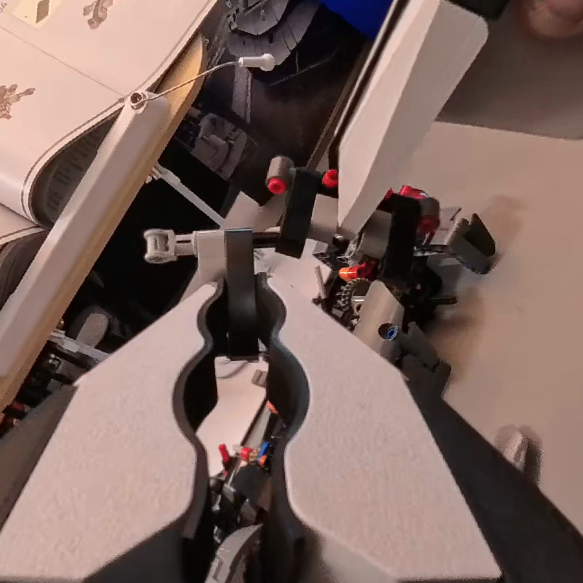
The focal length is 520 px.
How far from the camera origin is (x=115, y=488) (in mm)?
70

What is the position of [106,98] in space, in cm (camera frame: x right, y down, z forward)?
(-12.4, -12.4, 34.5)

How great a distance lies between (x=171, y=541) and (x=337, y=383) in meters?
0.04

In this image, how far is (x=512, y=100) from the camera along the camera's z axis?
0.14 m

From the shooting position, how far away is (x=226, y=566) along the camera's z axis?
224 millimetres

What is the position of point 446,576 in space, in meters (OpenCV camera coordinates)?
(0.018, 0.035, 0.062)

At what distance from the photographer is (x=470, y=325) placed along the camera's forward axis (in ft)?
0.89

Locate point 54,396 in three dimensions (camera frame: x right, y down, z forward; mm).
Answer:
(-42, 19, 86)

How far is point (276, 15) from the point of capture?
1.764ft

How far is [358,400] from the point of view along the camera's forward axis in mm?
90

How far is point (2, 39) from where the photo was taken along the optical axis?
38.6 centimetres

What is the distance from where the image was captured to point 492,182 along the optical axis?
0.32 metres

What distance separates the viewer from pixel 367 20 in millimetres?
555
